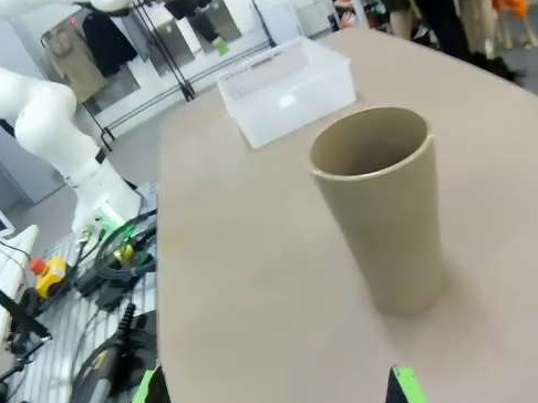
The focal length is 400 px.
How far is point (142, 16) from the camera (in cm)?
321.7
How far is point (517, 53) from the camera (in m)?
2.166
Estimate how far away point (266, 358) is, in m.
0.363
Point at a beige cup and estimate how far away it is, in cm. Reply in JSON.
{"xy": [366, 143], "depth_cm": 29.4}
